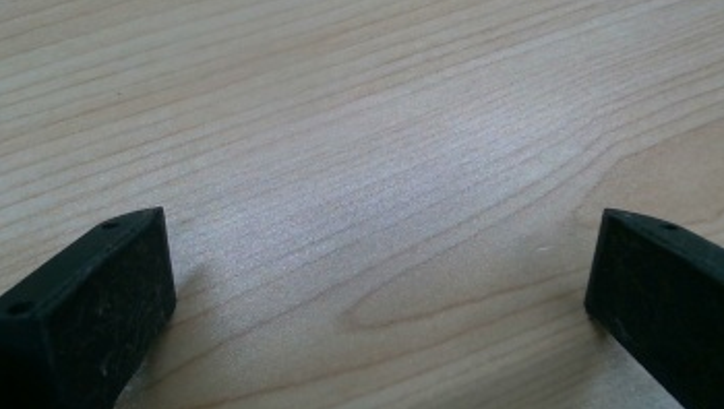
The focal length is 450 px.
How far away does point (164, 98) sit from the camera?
0.399 feet

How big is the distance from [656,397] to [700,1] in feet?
0.416

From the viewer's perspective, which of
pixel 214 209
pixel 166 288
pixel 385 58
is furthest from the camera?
pixel 385 58

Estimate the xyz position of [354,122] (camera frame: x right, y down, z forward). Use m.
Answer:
(-0.002, -0.022, 0.121)

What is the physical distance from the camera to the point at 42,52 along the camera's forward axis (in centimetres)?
12.7

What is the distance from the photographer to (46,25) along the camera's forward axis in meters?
0.131

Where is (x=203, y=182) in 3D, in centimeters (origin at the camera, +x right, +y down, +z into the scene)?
(-4.0, -0.6, 11.1)

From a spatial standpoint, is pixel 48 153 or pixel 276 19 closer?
pixel 48 153

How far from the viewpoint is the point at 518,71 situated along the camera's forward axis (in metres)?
0.132

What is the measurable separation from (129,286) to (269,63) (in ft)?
0.263

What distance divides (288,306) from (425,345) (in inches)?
1.21

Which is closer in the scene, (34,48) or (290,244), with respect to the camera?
(290,244)

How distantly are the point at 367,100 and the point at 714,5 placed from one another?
11.8cm

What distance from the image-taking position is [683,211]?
0.377 feet

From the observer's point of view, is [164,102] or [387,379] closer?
[387,379]

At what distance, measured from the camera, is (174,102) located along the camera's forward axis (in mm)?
121

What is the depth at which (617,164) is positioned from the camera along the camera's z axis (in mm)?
120

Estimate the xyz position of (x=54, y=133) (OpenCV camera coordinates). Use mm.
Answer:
(-83, -19, 115)

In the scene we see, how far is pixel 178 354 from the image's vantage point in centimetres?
9.3

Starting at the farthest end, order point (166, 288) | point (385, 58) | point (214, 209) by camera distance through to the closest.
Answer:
point (385, 58)
point (214, 209)
point (166, 288)

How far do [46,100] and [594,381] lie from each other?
153mm

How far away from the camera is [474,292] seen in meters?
0.103
